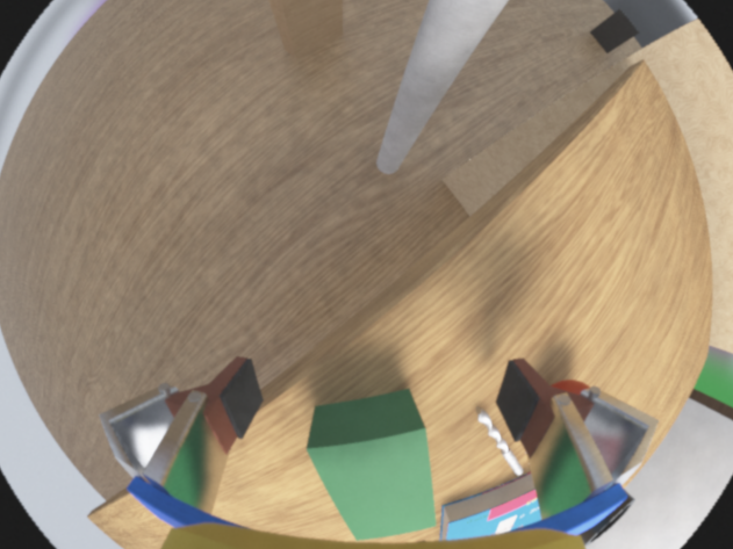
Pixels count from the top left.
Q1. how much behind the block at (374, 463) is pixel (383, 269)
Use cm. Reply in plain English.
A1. The extra depth of pixel (383, 269) over the block at (374, 463) is 90.9 cm.

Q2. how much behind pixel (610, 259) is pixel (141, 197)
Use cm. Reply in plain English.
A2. The extra depth of pixel (141, 197) over pixel (610, 259) is 77.6 cm.

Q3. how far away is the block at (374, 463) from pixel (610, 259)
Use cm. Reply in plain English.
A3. The distance of pixel (610, 259) from the block at (374, 463) is about 16.9 cm.

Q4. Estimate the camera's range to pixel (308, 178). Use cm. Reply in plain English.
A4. In camera coordinates, pixel (308, 178) has a depth of 93.4 cm.

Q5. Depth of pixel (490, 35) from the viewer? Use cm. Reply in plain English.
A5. The photo places pixel (490, 35) at a depth of 88.4 cm.

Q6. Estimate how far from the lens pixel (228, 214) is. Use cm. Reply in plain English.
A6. Pixel (228, 214) sits 92.8 cm from the camera.

